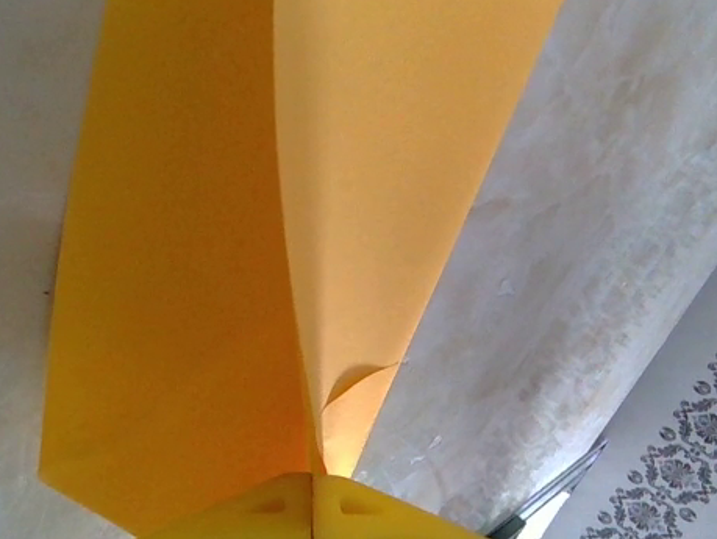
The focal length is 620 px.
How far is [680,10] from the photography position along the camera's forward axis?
187mm

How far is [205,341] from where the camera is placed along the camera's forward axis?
10.0 centimetres

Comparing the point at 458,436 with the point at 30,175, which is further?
the point at 458,436

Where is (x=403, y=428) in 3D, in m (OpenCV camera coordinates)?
(0.015, 0.053, 0.206)

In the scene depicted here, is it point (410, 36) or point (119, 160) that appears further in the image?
point (410, 36)

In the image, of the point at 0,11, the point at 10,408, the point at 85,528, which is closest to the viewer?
the point at 0,11

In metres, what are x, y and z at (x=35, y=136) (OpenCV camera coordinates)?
(-0.037, -0.015, 0.067)

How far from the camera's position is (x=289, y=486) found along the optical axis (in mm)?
84

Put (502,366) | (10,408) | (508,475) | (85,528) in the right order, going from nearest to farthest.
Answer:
1. (10,408)
2. (85,528)
3. (502,366)
4. (508,475)

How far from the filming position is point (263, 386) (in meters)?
0.117

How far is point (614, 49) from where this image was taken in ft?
0.550

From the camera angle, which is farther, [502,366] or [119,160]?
[502,366]

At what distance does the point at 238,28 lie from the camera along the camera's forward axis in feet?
0.251

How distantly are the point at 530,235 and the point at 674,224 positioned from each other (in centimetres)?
18.5

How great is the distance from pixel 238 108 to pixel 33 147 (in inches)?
1.05

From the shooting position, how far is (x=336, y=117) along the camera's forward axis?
0.099 meters

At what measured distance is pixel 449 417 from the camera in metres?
0.236

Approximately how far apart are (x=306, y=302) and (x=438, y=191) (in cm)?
4.0

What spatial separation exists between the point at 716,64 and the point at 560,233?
94mm

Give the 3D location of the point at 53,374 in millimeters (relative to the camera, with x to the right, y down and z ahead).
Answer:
(-44, 15, 86)

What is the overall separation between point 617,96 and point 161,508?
0.166 meters

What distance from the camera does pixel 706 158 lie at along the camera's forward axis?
0.312 metres

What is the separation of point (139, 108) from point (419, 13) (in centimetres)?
5.1
